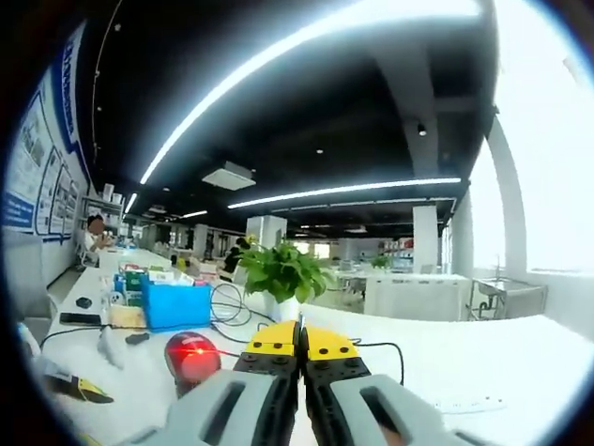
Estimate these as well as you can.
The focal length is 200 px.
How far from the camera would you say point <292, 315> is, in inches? 28.6
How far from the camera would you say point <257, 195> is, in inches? 190.5
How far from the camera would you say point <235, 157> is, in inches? 130.9
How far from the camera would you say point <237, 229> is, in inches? 204.2
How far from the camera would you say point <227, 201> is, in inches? 202.3
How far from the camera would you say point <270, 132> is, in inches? 104.0
